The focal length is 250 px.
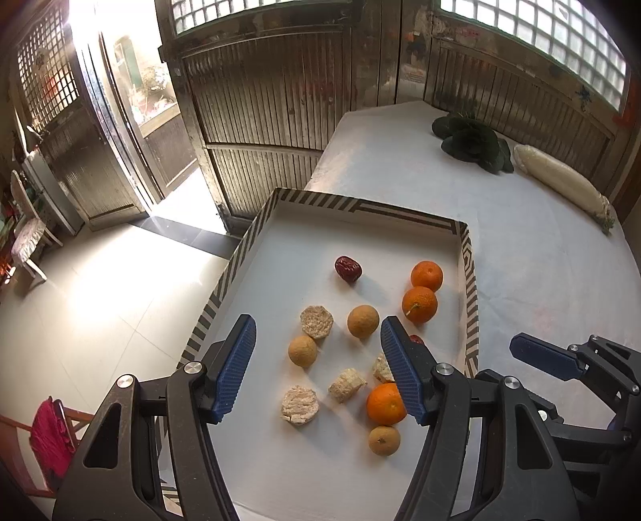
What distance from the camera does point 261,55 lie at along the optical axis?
20.87 inches

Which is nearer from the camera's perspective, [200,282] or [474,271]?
[474,271]

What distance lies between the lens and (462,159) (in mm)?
373

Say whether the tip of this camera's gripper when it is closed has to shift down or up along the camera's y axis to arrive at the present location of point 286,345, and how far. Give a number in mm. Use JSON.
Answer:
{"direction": "down", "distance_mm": 37}

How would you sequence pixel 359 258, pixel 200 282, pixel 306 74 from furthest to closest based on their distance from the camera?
pixel 200 282
pixel 306 74
pixel 359 258

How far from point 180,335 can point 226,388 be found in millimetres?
1170

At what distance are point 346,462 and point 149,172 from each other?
195.8cm

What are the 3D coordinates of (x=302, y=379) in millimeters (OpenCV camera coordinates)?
(-12, 96, 186)

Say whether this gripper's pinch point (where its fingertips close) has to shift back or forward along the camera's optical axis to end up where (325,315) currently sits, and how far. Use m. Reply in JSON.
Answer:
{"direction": "forward", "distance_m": 0.066}

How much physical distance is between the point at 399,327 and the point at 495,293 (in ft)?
0.649

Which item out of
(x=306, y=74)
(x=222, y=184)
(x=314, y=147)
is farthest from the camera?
(x=222, y=184)

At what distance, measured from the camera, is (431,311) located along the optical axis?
190mm

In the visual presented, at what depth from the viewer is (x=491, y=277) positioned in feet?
0.760

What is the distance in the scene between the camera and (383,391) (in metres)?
0.156

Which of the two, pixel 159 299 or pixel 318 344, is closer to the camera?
pixel 318 344

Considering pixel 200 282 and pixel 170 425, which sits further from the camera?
pixel 200 282

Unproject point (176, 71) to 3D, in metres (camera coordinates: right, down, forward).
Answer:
(-0.530, -0.717, 0.605)

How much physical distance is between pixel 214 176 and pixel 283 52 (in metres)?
0.687

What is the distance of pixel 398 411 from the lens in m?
0.144

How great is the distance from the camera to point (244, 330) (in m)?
0.101

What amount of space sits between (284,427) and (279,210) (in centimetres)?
23.0

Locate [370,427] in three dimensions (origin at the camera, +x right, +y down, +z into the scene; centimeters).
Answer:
(4.1, 13.0, 15.9)

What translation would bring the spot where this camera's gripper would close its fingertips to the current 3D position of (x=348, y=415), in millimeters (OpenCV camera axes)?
(25, 86, 36)

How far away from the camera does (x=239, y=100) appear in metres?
0.688

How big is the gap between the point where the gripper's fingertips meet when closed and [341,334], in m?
0.085

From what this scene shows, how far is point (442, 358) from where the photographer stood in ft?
0.613

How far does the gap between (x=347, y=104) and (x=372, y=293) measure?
606 mm
